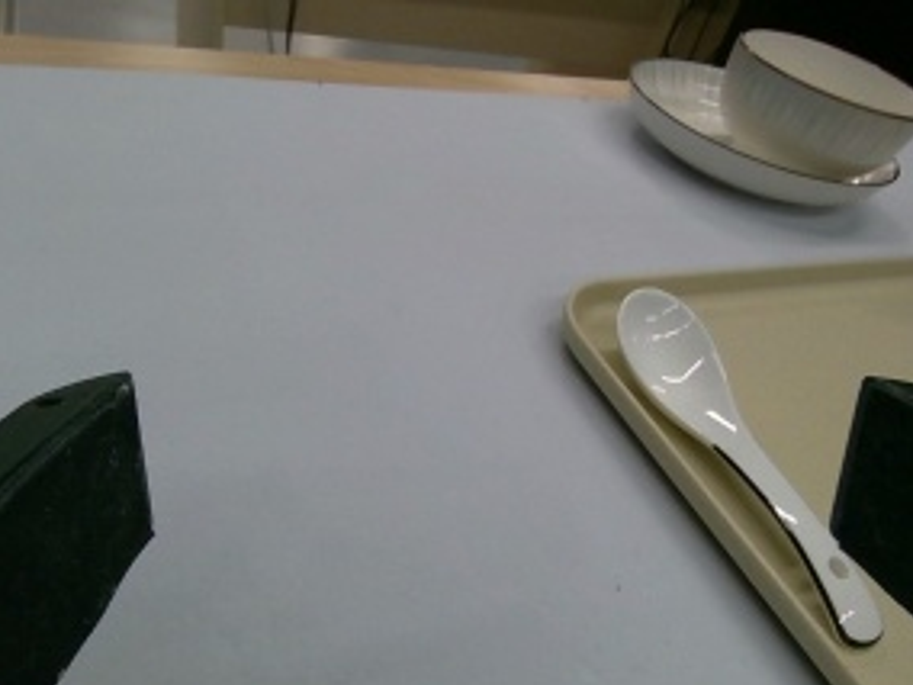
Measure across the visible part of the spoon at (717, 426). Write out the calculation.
True size ≈ 13.3 cm
Edge pixels: (634, 295), (856, 645)
Size in pixels = √((856 - 634)² + (645 - 295)²) = 414 px
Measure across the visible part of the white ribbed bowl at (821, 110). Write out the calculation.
True size ≈ 10.5 cm
Edge pixels: (725, 78), (908, 139)
Size in pixels = √((908 - 725)² + (139 - 78)²) = 193 px
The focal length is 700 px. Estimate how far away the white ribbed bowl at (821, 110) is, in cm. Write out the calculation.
Depth = focal length × true size / size in pixels = 700 × 10.5 / 193 = 38.1 cm
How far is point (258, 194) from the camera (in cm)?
30.7
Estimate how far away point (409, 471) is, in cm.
21.4
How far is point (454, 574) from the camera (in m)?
0.19
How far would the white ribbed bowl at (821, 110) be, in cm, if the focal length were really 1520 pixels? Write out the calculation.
Depth = focal length × true size / size in pixels = 1520 × 10.5 / 193 = 82.7 cm
